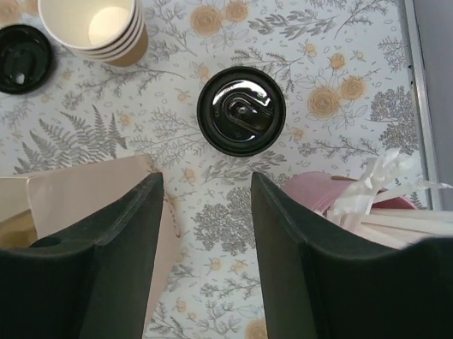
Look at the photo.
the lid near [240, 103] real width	8.6 centimeters
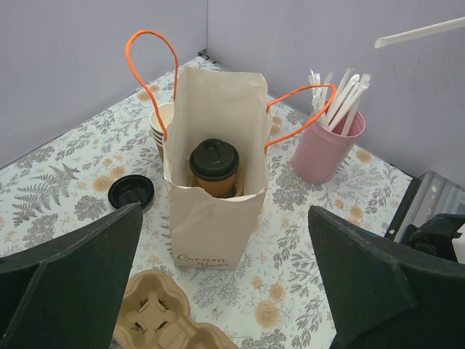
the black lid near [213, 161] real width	8.5 centimeters
